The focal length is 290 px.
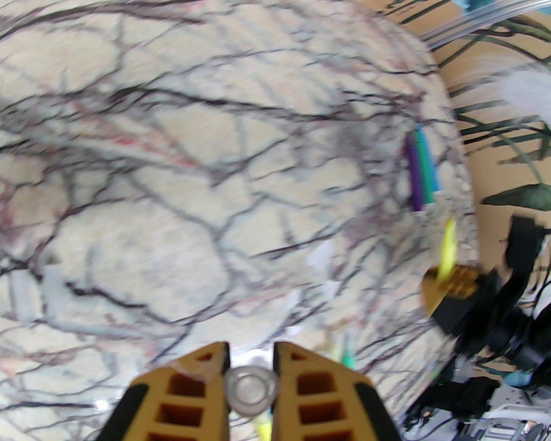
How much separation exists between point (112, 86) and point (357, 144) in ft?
0.853

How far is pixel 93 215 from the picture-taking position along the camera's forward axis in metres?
0.178

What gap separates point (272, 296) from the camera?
238 millimetres

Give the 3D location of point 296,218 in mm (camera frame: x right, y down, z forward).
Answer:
(42, 7, 256)

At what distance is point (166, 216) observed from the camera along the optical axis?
0.204m

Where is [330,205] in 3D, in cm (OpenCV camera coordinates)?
(8.0, -0.6, 27.7)

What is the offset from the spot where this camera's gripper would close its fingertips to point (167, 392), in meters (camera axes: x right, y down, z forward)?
(-0.015, 0.000, -0.033)

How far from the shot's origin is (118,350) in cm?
17.4

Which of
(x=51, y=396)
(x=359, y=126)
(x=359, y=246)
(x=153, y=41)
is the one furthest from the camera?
(x=359, y=126)

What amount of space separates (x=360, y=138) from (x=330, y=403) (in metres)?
0.309

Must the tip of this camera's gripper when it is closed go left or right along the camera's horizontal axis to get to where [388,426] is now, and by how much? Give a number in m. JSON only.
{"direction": "right", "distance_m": 0.034}

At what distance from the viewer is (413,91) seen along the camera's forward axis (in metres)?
0.406

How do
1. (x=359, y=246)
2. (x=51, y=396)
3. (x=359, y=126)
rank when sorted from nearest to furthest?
(x=51, y=396) < (x=359, y=246) < (x=359, y=126)

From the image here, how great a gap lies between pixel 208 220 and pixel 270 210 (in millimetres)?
55

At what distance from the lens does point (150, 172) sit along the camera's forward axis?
0.659 feet

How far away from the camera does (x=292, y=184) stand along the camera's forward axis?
0.845ft

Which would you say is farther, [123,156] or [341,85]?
[341,85]

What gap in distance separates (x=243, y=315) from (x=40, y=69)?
0.877 feet

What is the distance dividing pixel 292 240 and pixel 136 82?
7.44 inches

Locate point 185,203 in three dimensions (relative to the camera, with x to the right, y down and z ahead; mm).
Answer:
(-48, -6, 211)

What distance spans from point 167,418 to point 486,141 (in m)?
0.762

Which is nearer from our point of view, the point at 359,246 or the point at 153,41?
the point at 153,41

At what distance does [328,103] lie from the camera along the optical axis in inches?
11.54

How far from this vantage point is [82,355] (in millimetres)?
161

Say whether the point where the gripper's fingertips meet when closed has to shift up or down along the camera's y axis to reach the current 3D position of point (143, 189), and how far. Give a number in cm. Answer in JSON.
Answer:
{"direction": "up", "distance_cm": 6.1}

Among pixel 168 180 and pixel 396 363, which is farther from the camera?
pixel 396 363

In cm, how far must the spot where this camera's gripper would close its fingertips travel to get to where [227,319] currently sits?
13.2
